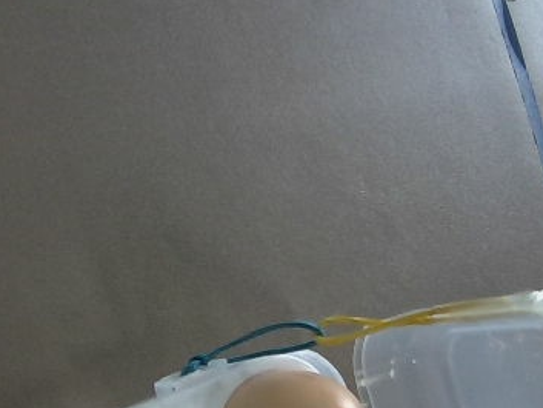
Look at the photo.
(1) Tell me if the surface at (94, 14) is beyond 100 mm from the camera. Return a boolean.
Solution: True
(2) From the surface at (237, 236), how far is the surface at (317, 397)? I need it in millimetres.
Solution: 79 mm.
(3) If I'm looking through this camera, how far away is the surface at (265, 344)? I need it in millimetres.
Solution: 258 mm.
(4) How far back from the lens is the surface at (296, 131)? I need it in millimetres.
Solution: 289 mm.
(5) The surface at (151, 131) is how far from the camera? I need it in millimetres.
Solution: 254 mm.
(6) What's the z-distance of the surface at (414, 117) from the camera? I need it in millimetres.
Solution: 329 mm.
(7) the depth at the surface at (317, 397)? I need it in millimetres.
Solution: 202 mm.
